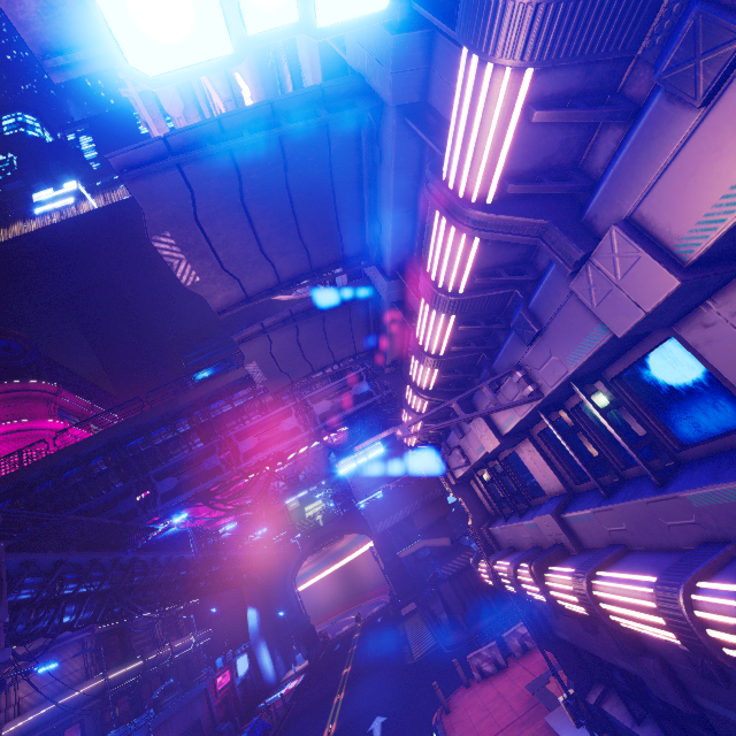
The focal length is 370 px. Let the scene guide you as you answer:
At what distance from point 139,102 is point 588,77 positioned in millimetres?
16712

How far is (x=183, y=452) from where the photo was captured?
22.8 m

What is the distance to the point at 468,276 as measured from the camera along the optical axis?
4883mm

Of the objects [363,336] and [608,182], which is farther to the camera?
[363,336]

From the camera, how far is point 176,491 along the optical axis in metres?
21.6

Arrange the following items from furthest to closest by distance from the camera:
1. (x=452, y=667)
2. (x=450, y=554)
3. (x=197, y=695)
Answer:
(x=197, y=695), (x=450, y=554), (x=452, y=667)

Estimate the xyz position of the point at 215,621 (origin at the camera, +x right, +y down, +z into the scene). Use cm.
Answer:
(-1941, 3230, 4688)

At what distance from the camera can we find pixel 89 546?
15.9 metres

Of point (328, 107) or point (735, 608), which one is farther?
point (328, 107)

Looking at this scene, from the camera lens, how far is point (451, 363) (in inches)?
277

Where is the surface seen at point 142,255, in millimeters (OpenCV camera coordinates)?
(-40682, -20186, 66250)

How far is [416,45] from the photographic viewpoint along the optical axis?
5.00 metres

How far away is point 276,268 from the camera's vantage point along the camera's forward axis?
854 cm

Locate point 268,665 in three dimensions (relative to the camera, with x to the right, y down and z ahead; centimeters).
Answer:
(-1096, 3274, 4053)

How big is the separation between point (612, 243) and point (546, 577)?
593 cm

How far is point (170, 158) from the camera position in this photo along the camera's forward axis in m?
5.51

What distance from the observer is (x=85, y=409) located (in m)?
43.4

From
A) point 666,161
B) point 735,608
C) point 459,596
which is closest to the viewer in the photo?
point 666,161

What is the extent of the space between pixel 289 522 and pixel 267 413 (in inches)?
1413

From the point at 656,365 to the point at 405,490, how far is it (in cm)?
2319

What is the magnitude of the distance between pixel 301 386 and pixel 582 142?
2191cm

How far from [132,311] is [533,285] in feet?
272

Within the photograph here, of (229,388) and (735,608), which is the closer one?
(735,608)
